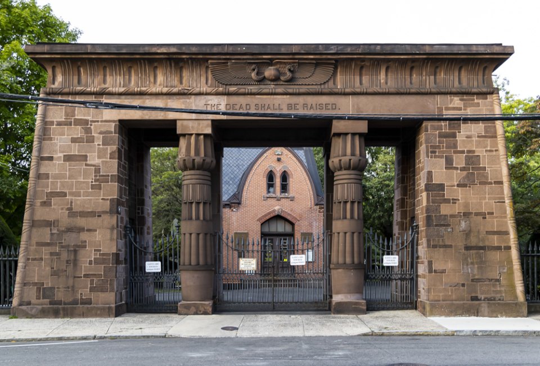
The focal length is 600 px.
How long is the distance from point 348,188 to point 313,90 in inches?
107

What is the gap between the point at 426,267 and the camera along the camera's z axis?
49.9ft

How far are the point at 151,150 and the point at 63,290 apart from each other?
2447cm

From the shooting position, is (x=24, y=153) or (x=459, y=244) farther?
(x=24, y=153)

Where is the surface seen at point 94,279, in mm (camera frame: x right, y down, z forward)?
(-4472, 2454, 15250)

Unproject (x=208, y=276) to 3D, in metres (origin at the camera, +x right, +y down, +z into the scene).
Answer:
(-1.61, 2.45, 15.79)

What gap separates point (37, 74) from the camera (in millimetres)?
25438

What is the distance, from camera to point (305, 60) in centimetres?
1564

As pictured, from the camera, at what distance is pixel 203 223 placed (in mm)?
15789

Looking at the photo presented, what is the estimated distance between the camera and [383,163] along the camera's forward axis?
122ft

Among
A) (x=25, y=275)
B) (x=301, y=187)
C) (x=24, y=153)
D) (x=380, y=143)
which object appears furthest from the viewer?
(x=301, y=187)

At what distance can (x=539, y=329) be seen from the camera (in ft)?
42.9

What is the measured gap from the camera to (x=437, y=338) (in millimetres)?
12289

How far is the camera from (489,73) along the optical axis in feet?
51.9

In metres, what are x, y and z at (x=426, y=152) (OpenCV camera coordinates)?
(4.08, -0.78, 15.60)

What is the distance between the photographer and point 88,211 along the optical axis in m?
15.5

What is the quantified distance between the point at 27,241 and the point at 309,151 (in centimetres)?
2539

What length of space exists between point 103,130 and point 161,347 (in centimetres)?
678

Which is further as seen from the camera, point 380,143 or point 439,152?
point 380,143

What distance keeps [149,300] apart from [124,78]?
21.3 feet

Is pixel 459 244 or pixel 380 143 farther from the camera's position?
pixel 380 143

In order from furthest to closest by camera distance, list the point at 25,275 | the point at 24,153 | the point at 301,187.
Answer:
the point at 301,187 → the point at 24,153 → the point at 25,275

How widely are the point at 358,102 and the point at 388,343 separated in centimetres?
671
